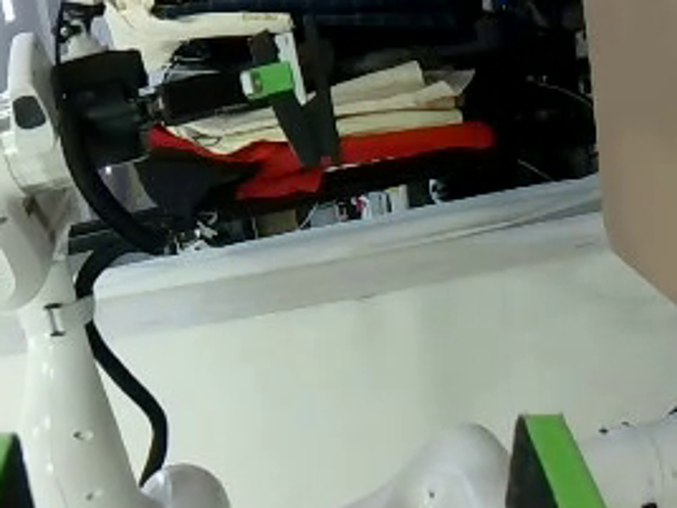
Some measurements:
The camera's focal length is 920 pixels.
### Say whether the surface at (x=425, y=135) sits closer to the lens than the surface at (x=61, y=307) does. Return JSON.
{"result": false}

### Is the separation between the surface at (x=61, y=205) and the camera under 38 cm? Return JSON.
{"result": false}

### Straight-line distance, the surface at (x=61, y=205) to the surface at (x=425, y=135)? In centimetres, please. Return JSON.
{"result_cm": 145.0}

